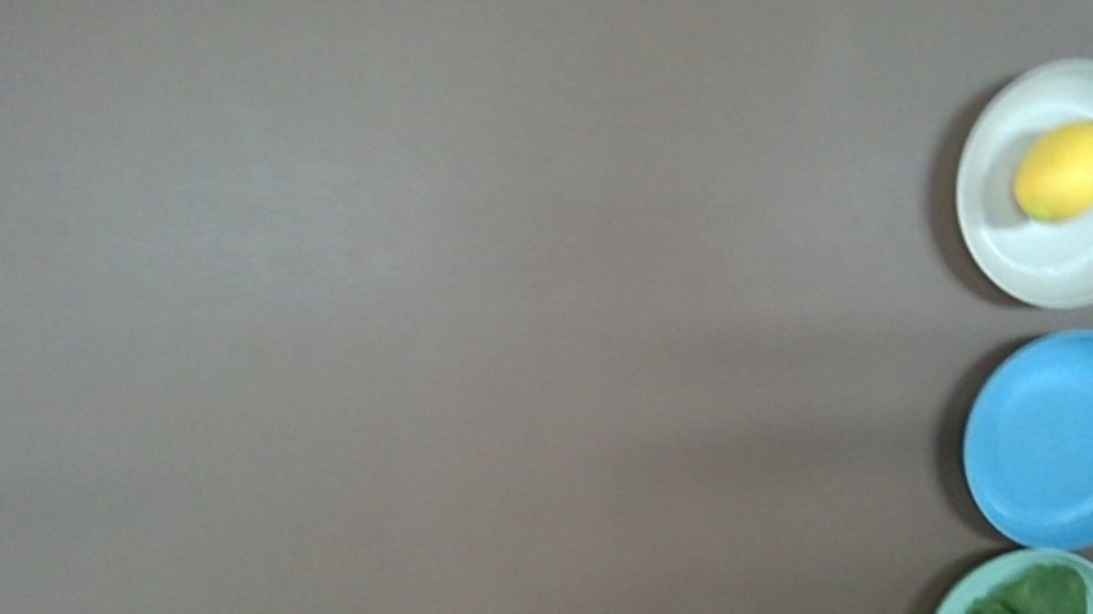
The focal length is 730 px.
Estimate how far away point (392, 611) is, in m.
0.631
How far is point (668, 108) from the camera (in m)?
0.587
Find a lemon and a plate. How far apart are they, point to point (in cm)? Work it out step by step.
Lemon: at (1065, 172), depth: about 56.4 cm
Plate: at (1075, 262), depth: about 62.8 cm
Difference in the image plane: about 7.7 cm
Depth difference = 62.8 - 56.4 = 6.4 cm
Total distance = sqrt(difference in the image plane^2 + depth difference^2) = sqrt(7.7^2 + 6.4^2) = 10.0 cm
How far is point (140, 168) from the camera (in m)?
0.558
